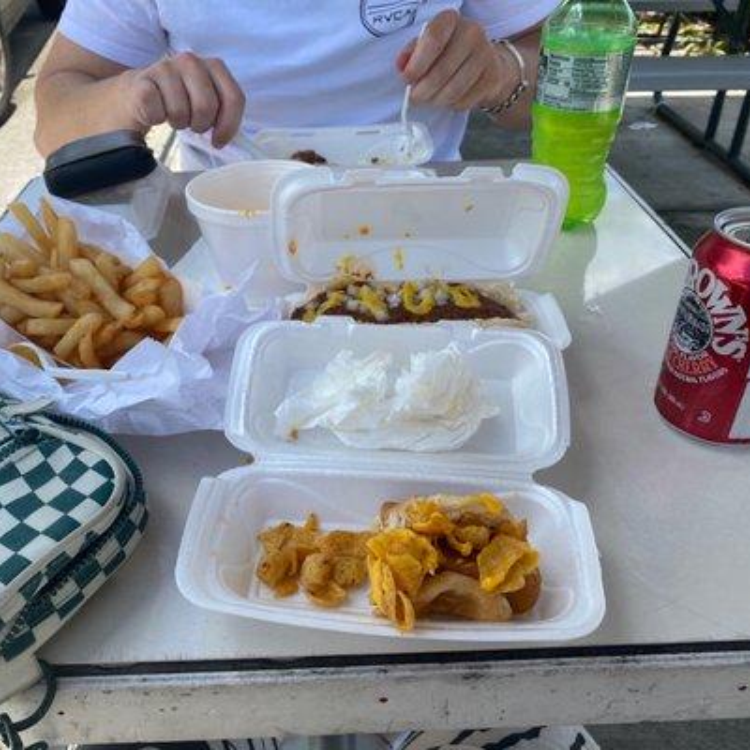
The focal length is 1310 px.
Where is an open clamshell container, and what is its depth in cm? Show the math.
Location: (390, 479)
Opposite edges: (207, 479), (582, 505)
Size in the image = sqrt((582 - 207)**2 + (505 - 479)**2) = 376 px
Actual size ~ 18.5 cm
Distance from the camera = focal length * actual size / size in the image = 1310 * 18.5 / 376 = 64.5 cm
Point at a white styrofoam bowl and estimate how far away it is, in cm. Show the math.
Location: (240, 220)
Opposite edges: (229, 165), (259, 293)
Size in the image = sqrt((259 - 229)**2 + (293 - 165)**2) = 131 px
Actual size ~ 8.0 cm
Distance from the camera = focal length * actual size / size in the image = 1310 * 8.0 / 131 = 80.0 cm
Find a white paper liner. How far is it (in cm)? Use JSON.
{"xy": [94, 392], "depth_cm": 68.4}
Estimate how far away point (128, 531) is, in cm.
61.5
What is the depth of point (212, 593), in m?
0.59
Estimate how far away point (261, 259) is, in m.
0.79
